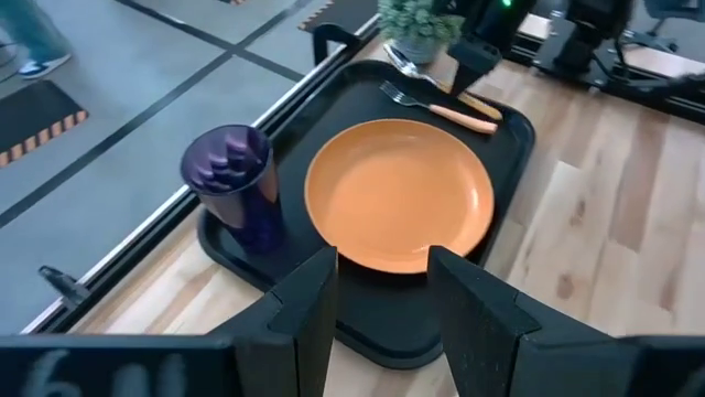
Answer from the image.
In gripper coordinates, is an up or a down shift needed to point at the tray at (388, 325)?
Down.
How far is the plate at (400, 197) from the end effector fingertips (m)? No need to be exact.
0.41 m.
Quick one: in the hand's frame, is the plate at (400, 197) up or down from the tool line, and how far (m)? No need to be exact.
0.11 m down.
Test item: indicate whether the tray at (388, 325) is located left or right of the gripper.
Right.
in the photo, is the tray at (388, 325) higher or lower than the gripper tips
Lower.
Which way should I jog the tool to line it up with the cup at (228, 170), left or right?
Left.
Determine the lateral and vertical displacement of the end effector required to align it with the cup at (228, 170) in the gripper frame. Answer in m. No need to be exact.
0.15 m left; 0.04 m down.
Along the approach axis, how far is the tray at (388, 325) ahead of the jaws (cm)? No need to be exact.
25 cm.
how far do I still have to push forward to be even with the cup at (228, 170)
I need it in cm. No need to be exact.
27 cm.
